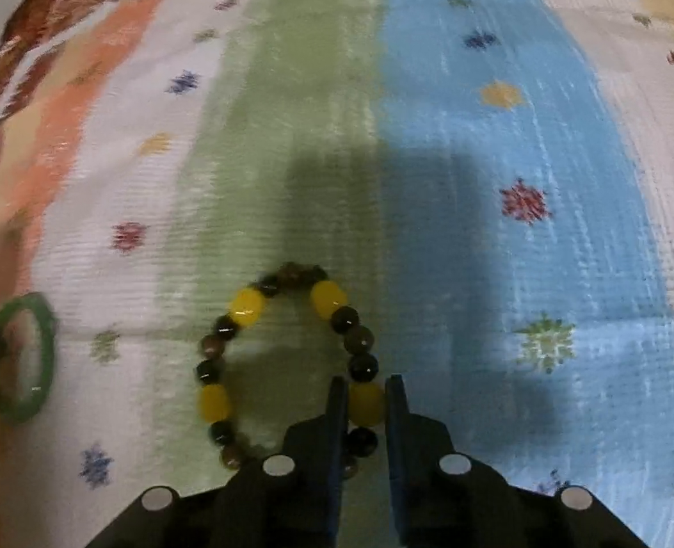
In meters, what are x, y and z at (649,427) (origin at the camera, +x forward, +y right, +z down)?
(0.100, 0.112, 0.054)

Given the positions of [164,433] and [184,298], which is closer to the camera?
[164,433]

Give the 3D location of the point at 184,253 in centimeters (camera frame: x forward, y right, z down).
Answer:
(17.2, -7.1, -1.0)

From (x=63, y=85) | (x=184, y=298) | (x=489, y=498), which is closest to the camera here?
(x=489, y=498)

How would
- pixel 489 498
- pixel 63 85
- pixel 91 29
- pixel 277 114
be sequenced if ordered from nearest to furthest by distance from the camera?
pixel 489 498
pixel 277 114
pixel 63 85
pixel 91 29

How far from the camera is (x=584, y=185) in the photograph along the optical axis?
0.465 feet

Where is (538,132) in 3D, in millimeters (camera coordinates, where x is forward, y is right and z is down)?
(157, 92, -67)

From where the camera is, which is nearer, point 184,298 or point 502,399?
point 502,399

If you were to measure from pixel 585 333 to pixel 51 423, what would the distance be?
0.814ft

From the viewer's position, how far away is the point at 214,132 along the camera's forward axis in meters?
0.200

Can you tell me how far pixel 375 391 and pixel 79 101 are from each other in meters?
0.337

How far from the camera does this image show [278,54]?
218 mm

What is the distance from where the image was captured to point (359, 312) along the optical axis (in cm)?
14.3

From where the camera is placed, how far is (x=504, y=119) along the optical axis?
16.3 cm

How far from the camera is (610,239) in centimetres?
13.0

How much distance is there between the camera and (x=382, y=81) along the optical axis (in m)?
0.189

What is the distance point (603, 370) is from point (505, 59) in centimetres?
16.8

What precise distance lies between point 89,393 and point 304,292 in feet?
0.384

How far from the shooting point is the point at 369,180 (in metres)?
0.165

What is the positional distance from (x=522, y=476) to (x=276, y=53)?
25.6 centimetres

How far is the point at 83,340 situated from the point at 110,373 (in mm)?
29

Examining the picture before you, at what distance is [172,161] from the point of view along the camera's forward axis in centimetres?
19.9

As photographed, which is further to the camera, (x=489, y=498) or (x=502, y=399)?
(x=502, y=399)
